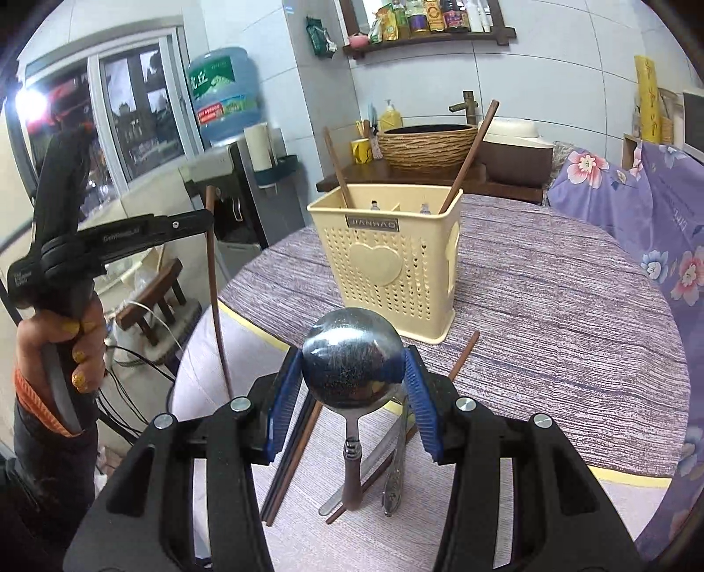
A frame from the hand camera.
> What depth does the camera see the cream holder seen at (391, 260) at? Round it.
25 cm
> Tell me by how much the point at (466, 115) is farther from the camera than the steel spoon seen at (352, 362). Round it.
78 cm
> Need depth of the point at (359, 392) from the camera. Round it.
11 cm
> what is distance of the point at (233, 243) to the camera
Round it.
109 cm
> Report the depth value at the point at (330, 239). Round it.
27 cm
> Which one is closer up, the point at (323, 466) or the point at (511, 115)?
the point at (323, 466)
